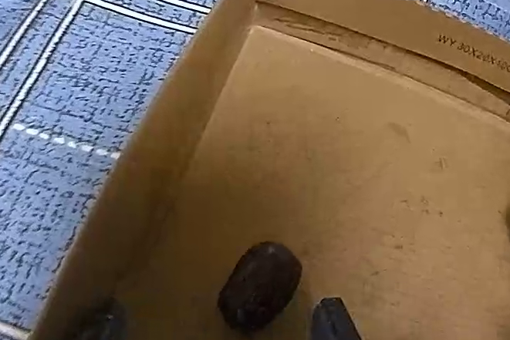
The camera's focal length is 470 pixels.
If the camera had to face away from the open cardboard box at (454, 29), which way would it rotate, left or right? Left.
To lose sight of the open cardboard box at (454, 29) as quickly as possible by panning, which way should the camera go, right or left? Left.
